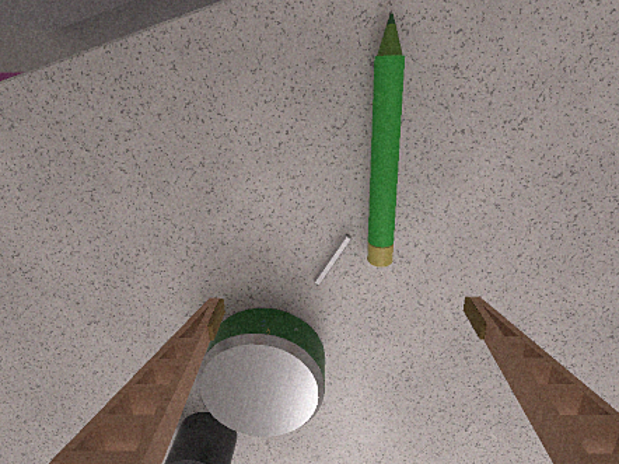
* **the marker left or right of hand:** right
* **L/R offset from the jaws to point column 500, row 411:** right by 127 millimeters
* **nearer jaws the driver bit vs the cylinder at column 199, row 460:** the driver bit
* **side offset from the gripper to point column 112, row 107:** left by 134 millimeters
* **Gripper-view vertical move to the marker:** up
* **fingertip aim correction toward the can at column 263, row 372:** left by 46 millimeters, then down by 78 millimeters
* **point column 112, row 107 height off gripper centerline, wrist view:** up by 81 millimeters
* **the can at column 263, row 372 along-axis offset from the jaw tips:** 36 millimeters
